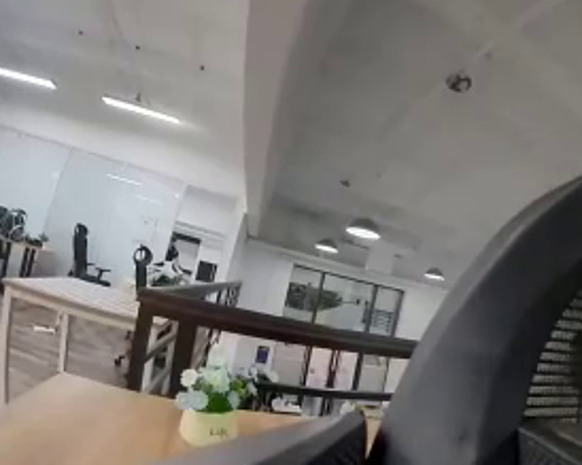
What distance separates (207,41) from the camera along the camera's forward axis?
3.973m

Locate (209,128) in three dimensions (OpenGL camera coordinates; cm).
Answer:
(-139.3, 169.7, -555.0)

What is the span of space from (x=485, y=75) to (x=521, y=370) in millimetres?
3459

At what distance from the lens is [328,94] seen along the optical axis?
3.902 meters

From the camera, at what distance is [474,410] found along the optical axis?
0.242 ft

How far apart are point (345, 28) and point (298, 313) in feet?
16.878

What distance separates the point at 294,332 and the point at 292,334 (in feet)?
0.035

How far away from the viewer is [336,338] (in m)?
1.147

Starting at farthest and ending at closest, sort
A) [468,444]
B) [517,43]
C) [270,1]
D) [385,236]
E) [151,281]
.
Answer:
[385,236], [151,281], [517,43], [270,1], [468,444]

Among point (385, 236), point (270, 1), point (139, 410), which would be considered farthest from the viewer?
point (385, 236)

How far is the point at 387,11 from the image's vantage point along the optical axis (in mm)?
2462

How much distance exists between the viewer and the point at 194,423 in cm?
65.9

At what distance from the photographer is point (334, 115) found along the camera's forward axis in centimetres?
426.6

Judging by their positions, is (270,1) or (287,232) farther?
(287,232)

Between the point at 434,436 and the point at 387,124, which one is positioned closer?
the point at 434,436

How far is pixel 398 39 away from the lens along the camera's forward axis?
270.2 centimetres

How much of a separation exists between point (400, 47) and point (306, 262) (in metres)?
4.556

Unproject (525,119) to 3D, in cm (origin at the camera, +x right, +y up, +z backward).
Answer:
(247.6, 136.8, -284.5)

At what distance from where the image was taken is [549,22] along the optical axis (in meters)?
1.751

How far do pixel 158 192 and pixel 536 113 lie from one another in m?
5.380

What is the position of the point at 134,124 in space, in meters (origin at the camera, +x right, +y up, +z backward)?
(-2.587, 1.729, -5.379)

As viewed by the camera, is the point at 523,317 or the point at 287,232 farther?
the point at 287,232

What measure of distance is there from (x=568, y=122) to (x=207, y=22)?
4.248m
